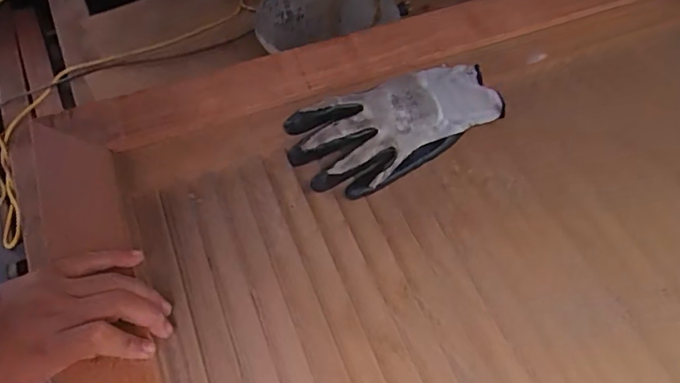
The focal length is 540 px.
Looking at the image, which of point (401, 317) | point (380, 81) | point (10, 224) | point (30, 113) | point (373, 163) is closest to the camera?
point (401, 317)

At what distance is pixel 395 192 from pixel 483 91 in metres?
0.133

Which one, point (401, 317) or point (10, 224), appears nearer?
point (401, 317)

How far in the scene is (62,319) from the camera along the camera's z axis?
0.387 meters

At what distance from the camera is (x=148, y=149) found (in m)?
0.523

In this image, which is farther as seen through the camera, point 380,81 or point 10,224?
point 10,224

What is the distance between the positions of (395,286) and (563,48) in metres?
0.320

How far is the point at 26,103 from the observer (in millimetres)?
1370

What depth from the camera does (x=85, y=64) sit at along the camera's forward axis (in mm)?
1282

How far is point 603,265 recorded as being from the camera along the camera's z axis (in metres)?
0.455

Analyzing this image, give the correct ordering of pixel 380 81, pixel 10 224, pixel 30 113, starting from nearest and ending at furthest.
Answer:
pixel 380 81, pixel 10 224, pixel 30 113

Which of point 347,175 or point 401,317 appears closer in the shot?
point 401,317

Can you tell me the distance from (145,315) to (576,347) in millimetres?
334

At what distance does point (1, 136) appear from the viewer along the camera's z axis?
4.587 ft

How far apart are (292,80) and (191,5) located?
0.911 meters

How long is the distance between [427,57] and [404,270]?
234 millimetres

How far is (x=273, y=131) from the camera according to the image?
535 millimetres

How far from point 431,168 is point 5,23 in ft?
5.194

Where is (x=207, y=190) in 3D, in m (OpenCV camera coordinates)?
(-0.128, -0.001, 0.520)

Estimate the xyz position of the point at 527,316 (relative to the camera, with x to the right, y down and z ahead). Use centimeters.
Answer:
(15.3, 10.2, 43.8)

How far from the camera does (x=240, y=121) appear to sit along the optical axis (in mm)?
540

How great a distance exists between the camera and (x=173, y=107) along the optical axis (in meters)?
0.545

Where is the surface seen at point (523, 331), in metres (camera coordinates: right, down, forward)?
(0.147, 0.112, 0.433)
